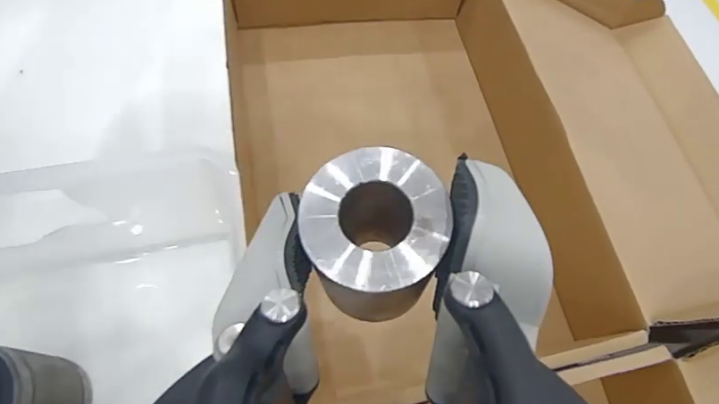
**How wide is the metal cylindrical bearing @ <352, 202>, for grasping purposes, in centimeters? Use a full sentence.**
The metal cylindrical bearing @ <352, 202> has a width of 3.9 cm.

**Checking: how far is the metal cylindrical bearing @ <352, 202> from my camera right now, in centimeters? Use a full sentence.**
The camera is separated from the metal cylindrical bearing @ <352, 202> by 11.5 cm.

